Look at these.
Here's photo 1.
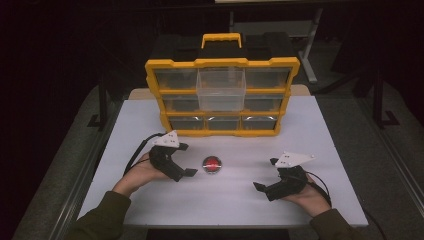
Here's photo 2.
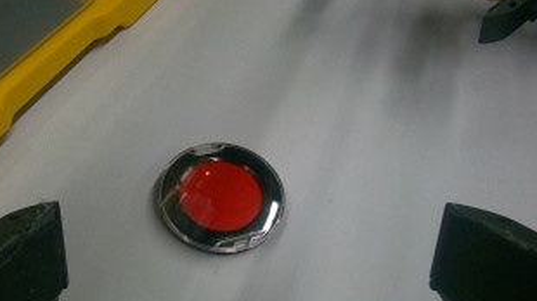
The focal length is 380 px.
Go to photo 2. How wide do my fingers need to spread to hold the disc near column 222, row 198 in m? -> ~0.063 m
